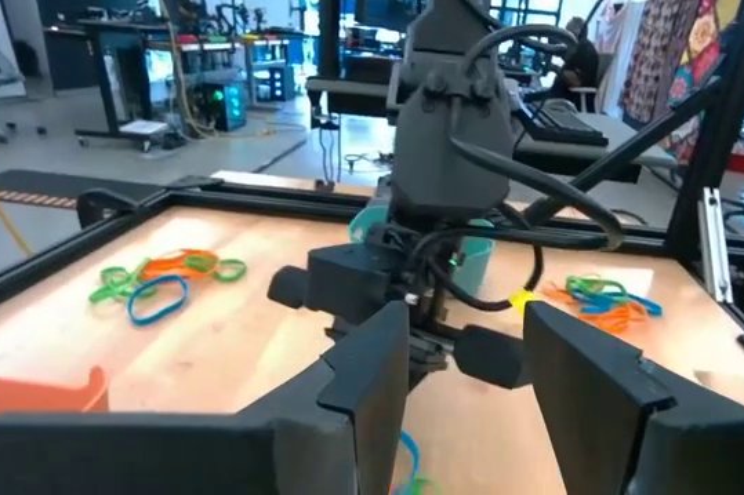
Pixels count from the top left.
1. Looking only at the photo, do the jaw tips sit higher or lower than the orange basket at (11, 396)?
Higher.
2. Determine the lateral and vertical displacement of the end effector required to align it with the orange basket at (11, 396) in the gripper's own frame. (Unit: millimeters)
Left: 266mm, then down: 122mm.
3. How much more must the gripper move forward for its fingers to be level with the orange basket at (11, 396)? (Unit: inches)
About 5in.
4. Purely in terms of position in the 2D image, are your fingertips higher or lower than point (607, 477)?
Higher.
